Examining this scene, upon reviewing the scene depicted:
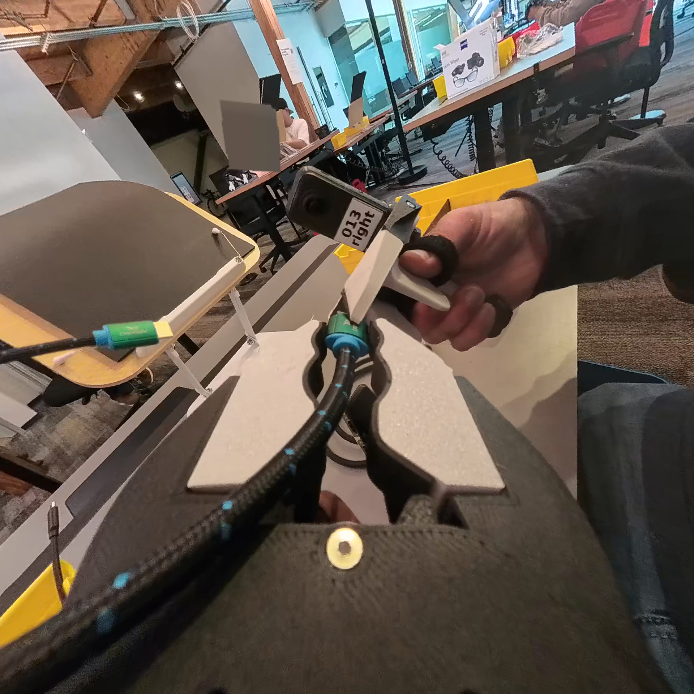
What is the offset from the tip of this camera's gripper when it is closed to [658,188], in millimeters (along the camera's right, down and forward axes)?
(217, -100, 61)

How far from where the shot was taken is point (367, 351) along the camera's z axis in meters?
0.120

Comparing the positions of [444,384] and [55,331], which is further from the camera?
[55,331]

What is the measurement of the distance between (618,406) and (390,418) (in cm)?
34.1

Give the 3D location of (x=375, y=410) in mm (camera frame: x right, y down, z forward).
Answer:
(8, 18, 80)

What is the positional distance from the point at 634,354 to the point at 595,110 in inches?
104.83

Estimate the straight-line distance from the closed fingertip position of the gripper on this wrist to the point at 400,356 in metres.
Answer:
0.047

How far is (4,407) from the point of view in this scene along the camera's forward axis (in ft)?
9.265

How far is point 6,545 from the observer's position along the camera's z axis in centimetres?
47.9

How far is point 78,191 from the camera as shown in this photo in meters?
0.510

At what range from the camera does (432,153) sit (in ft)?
13.906

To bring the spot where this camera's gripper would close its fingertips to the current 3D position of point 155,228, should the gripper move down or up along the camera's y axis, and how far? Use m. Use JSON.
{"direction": "up", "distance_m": 0.184}

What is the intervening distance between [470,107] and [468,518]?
6.548 ft

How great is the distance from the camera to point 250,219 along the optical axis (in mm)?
3125

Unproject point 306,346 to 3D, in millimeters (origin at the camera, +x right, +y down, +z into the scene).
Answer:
(-15, 0, 107)

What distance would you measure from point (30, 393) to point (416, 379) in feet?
15.555

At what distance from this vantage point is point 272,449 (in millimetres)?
70

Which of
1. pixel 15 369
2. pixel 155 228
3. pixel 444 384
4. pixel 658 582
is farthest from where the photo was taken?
pixel 15 369

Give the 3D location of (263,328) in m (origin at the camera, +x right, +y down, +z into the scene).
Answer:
(-0.193, -0.043, 0.676)

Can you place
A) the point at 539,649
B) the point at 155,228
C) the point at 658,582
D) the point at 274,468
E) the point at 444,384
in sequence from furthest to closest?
1. the point at 155,228
2. the point at 658,582
3. the point at 444,384
4. the point at 274,468
5. the point at 539,649

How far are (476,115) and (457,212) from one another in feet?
5.959

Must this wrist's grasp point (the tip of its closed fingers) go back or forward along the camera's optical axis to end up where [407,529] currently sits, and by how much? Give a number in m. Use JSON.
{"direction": "back", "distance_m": 0.091}

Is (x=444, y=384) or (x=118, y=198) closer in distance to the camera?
(x=444, y=384)

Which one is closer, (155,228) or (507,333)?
(507,333)

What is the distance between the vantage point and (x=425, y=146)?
482.2 cm

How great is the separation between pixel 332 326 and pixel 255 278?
3.593m

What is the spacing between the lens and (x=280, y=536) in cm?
5.1
